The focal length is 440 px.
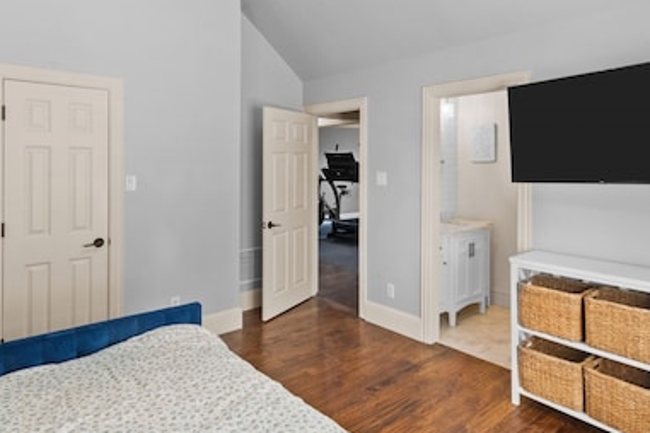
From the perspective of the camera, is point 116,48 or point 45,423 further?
point 116,48

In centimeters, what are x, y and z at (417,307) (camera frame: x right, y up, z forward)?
(78, -73, 375)

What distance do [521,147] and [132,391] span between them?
236 cm

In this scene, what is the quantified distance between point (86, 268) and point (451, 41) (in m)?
3.11

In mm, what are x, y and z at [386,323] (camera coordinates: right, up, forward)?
(556, -910, 4013)

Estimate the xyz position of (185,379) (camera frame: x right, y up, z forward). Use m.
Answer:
(-0.50, -0.58, 1.75)

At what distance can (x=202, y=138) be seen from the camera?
3680 millimetres

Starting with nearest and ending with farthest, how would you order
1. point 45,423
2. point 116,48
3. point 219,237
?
1. point 45,423
2. point 116,48
3. point 219,237

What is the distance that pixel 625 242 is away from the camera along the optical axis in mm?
2485

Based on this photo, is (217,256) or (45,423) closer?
(45,423)

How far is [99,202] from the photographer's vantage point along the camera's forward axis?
327 centimetres

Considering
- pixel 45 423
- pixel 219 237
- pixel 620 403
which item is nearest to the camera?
pixel 45 423

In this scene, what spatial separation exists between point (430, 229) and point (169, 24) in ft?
8.63

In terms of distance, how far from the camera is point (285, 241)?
173 inches

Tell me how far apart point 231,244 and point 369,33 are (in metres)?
2.15

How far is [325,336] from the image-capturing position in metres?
3.87

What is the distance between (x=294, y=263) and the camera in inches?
179

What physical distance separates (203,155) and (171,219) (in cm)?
56

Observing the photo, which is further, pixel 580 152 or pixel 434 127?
pixel 434 127

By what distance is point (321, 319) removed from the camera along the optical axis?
426 centimetres

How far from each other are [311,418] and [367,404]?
143 centimetres

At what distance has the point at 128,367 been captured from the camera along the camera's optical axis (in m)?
1.85

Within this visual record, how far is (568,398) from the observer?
97.5 inches
